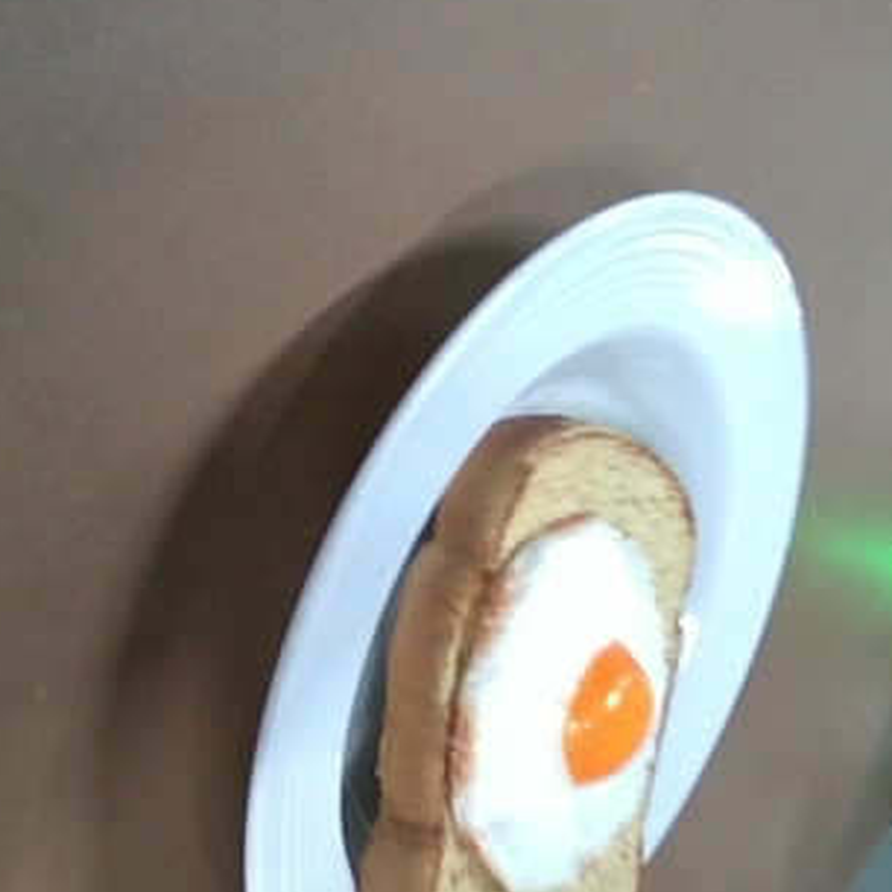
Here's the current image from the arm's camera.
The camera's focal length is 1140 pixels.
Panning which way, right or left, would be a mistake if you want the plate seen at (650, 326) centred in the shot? left
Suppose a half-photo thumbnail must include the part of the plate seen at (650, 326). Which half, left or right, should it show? right
